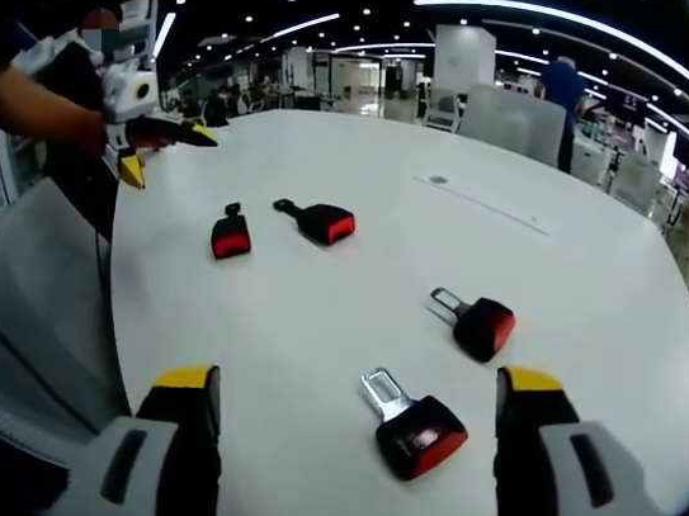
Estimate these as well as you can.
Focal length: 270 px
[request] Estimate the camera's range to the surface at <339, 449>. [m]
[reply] Looks like 0.148 m.
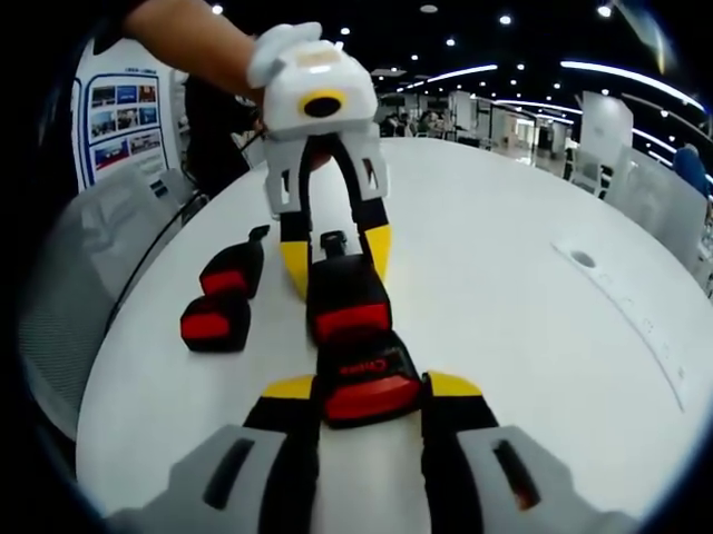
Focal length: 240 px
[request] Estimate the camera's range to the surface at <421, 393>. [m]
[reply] Looks like 0.098 m.
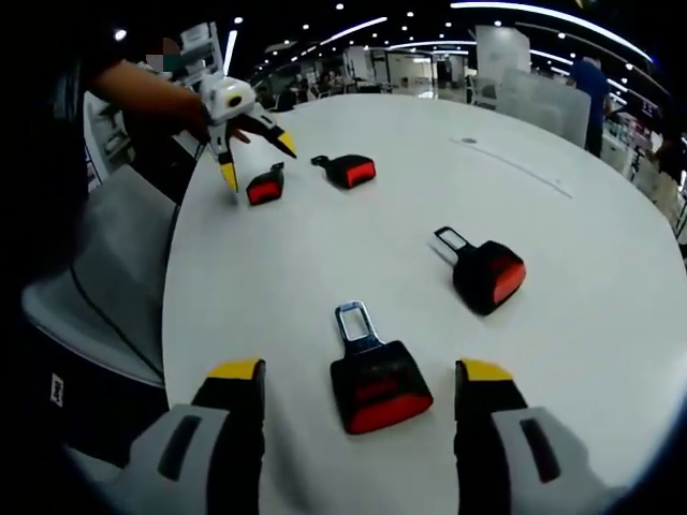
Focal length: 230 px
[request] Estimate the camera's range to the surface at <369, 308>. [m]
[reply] Looks like 0.166 m.
